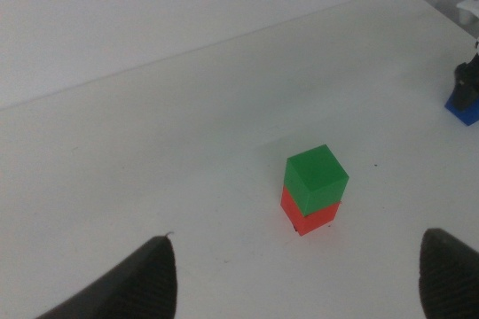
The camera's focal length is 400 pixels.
The gap between the jaw tips and the green cube seen at (316, 175) is about thirty centimetres.
